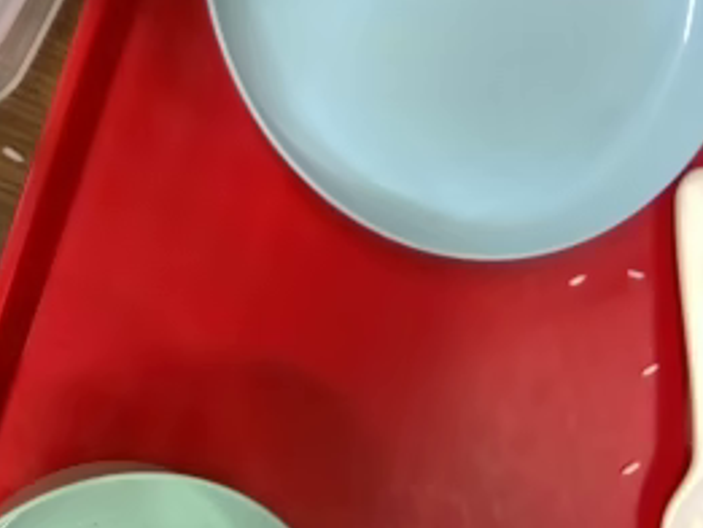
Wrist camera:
distance camera to the light blue plate at pixel (491,14): 28.9 cm
depth to the point at (286,303): 27.4 cm
the point at (610,289) depth value: 31.9 cm
